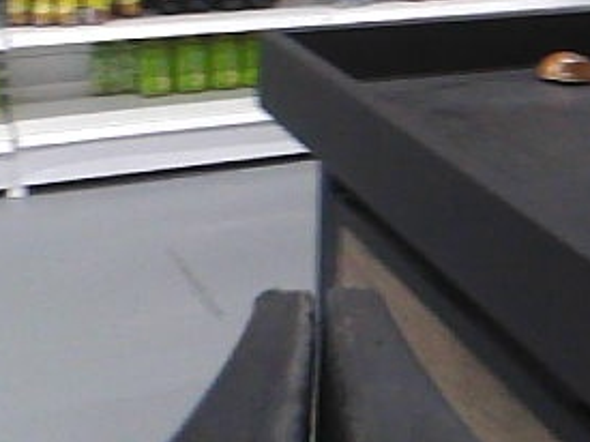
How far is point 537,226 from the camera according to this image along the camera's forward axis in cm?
73.5

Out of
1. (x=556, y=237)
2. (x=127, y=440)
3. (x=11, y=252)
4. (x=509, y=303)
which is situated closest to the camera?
(x=556, y=237)

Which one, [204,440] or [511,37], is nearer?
[204,440]

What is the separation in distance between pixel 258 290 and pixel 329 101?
1.268m

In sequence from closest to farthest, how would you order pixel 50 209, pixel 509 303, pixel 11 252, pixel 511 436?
pixel 509 303 < pixel 511 436 < pixel 11 252 < pixel 50 209

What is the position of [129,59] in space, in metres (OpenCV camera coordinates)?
(-0.492, -0.479, 3.125)

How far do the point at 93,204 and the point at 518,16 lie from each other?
1.657m

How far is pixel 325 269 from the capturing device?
133.9 cm

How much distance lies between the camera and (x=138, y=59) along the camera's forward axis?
10.202ft

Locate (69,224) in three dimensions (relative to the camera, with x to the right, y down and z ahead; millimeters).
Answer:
(-561, 6, 2675)

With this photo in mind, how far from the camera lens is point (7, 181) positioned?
282.1 cm

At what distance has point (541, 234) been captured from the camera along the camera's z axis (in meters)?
0.731

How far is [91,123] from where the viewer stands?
9.599 feet

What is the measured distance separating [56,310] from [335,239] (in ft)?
3.594

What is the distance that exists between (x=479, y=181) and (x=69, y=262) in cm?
178.5

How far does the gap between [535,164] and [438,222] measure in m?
0.217

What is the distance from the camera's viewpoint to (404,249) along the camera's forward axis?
3.633 feet

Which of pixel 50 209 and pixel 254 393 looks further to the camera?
pixel 50 209

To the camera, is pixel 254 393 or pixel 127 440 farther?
pixel 127 440

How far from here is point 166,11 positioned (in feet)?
9.776

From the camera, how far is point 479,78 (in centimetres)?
135.2

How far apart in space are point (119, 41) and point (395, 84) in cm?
192.0

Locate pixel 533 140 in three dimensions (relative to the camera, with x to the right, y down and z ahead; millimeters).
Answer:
(251, -85, 1117)
